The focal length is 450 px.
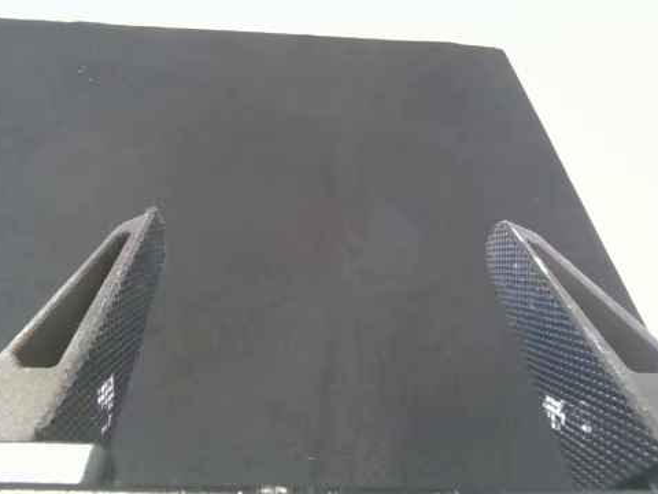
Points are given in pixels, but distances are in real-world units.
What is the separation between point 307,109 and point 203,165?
14.7 centimetres

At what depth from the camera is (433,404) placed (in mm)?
284

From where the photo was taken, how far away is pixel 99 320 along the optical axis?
0.277 feet

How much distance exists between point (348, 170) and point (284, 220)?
93mm

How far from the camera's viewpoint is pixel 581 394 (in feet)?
0.296

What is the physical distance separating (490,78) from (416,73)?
3.69 inches

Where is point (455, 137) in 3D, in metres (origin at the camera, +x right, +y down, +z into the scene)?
(0.134, -0.116, 0.486)

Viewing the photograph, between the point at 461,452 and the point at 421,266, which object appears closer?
the point at 461,452

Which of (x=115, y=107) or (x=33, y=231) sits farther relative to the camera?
(x=115, y=107)

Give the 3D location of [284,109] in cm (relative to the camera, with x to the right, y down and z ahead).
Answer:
(-5.1, -15.5, 50.1)

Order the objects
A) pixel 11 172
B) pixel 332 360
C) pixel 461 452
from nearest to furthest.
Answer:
1. pixel 461 452
2. pixel 332 360
3. pixel 11 172

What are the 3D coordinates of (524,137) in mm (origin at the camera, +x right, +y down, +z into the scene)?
(209, -117, 497)

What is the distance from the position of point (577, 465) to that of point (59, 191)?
42.6cm

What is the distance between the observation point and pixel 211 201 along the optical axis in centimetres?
39.2

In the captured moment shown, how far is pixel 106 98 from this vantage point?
494 millimetres

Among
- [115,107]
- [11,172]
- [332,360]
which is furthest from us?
[115,107]

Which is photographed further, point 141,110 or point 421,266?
point 141,110

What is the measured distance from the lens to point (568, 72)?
611 mm

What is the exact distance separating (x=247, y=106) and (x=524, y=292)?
44.6cm

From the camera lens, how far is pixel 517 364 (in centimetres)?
30.9

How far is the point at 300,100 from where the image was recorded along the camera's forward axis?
514mm

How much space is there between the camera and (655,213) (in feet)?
1.398

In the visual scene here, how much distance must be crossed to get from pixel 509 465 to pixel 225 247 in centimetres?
24.5
